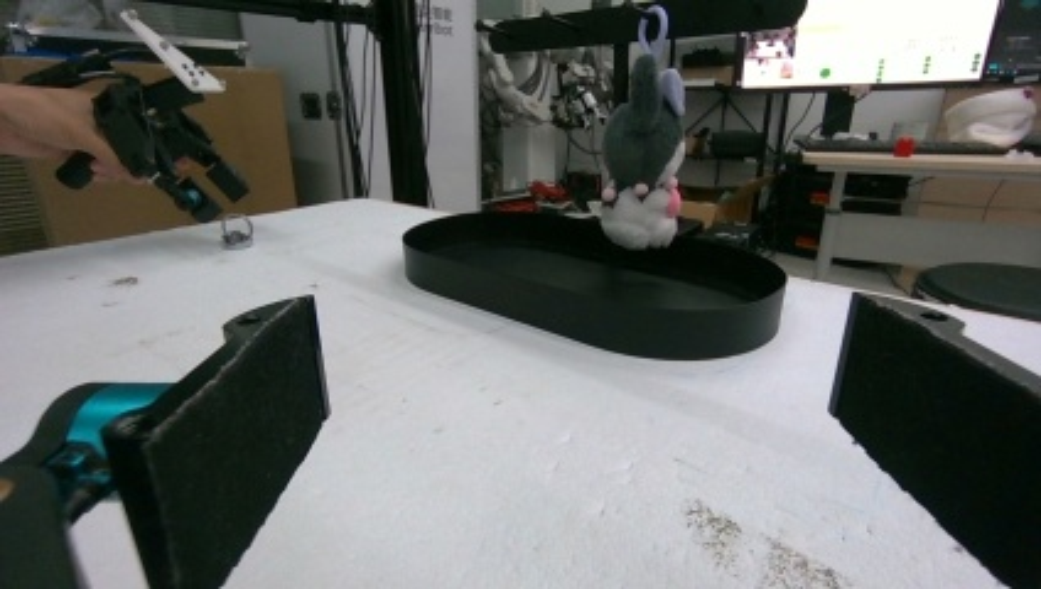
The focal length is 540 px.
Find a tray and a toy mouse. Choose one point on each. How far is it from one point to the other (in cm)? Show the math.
Tray: at (619, 312), depth ≈ 28.9 cm
Toy mouse: at (644, 153), depth ≈ 35.0 cm
Offset across the image ≈ 10.6 cm
Depth offset = 35.0 − 28.9 = 6.1 cm
Distance = √(offset across the image² + depth offset²) = √(10.6² + 6.1²) = 12.2 cm
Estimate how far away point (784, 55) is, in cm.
151.0
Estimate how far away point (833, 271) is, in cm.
233.6
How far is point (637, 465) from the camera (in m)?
0.21
